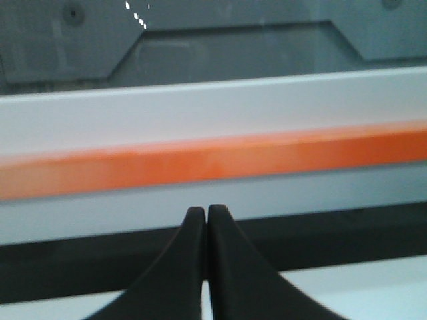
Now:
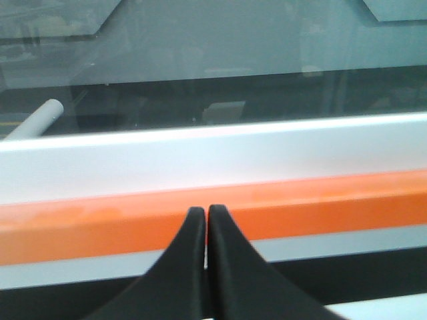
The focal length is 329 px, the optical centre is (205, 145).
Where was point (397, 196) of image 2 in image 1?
[367, 137]
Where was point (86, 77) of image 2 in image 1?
hidden
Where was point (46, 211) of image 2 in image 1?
[75, 151]
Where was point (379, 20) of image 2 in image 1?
[364, 60]
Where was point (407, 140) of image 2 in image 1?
[373, 96]
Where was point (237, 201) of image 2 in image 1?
[234, 142]
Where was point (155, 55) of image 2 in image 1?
hidden
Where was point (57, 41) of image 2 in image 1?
[73, 86]
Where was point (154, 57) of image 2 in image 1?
hidden
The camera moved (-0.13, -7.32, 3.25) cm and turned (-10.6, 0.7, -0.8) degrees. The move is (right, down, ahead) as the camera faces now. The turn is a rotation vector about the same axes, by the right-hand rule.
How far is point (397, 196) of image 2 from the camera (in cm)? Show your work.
Match in image 1: (367, 137)
Lens distortion: small
Without the rotation = (367, 137) rotated by (10.6, -0.7, 0.8) degrees = (366, 78)
Parallax in y = 78 - 196 = -118 px
Pixels from centre = 78 - 145 = -67 px
Depth = (focal length * move down - pixels from centre * move ahead) / parallax = (329 * (-7.32) - (-67) * 3.25) / (-118) = (-2408.28 - (-217.75)) / (-118) = -2190.53 / (-118) = 18.6 cm
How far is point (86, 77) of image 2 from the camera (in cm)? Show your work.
Match in image 1: hidden, so can't triangulate
Depth by eye ≈ 89.8 cm
